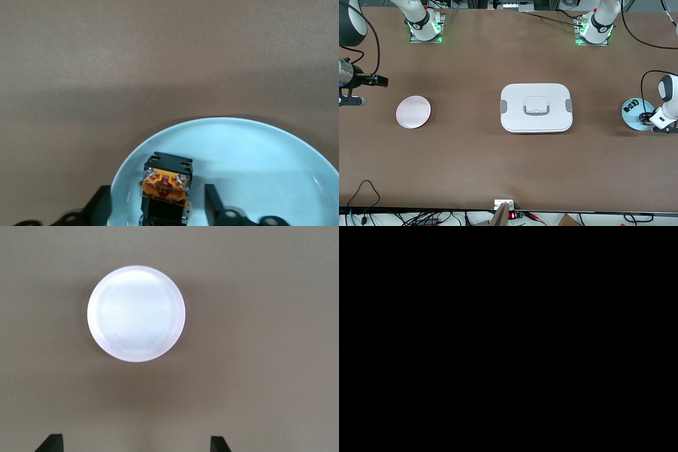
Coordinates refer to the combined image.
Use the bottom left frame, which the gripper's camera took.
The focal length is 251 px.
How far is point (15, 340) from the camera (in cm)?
48.5
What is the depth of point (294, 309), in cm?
52.3
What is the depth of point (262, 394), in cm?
59.6
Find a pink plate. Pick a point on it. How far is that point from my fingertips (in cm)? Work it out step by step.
Where the fingertips would meet: at (139, 441), depth ≈ 16.4 cm
Pink plate: at (136, 313), depth ≈ 48.9 cm
Forward = object depth - fingertip depth = 48.9 - 16.4 = 32.5 cm
Right of the fingertips ≈ -2.6 cm
Down from the fingertips ≈ -13.3 cm
Straight-line distance = √(forward² + right² + down²) = √(32.5² + (-2.6)² + (-13.3)²) = 35.2 cm
